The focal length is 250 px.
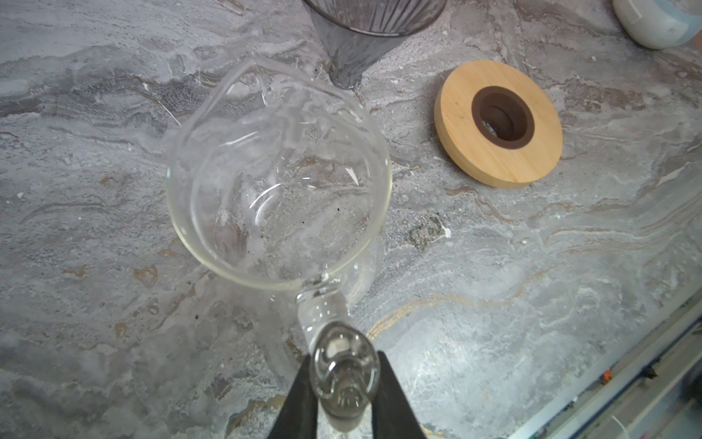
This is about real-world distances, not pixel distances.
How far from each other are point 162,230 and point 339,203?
0.435ft

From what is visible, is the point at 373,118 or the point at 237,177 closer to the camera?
the point at 237,177

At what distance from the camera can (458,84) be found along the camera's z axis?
227 mm

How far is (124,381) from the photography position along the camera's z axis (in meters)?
0.15

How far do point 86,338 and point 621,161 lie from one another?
498 millimetres

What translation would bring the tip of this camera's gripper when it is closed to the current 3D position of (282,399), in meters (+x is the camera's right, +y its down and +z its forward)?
(-0.041, 0.058, 0.071)

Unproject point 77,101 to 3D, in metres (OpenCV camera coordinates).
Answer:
(-0.209, -0.091, 0.193)

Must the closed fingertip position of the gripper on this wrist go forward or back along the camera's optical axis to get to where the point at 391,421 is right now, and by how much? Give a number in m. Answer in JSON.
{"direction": "back", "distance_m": 0.032}

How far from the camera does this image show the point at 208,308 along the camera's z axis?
0.17 m

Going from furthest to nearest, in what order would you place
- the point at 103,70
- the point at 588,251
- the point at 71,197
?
1. the point at 588,251
2. the point at 103,70
3. the point at 71,197

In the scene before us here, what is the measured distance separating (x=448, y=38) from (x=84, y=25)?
0.34 metres

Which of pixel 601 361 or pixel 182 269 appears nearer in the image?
pixel 182 269

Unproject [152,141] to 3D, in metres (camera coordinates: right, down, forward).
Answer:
(-0.151, -0.062, 0.194)

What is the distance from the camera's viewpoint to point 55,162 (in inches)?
7.06

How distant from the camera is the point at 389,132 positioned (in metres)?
0.23

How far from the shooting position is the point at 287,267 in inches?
7.41

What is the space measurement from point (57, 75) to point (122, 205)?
120 millimetres

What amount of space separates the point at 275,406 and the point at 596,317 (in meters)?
0.28

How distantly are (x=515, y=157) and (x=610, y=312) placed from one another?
0.511 ft

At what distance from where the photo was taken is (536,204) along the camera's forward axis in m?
0.24

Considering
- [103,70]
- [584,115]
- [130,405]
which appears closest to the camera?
[130,405]

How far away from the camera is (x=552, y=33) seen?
30.4cm

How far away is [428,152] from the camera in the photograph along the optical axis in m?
0.23

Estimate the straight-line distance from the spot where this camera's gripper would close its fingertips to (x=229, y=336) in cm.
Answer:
11.0

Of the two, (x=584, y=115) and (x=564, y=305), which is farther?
(x=584, y=115)

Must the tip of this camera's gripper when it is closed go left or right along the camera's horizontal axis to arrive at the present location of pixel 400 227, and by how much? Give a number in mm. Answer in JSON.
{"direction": "right", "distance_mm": 49}

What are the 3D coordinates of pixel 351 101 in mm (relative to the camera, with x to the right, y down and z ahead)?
(7, -108, 230)
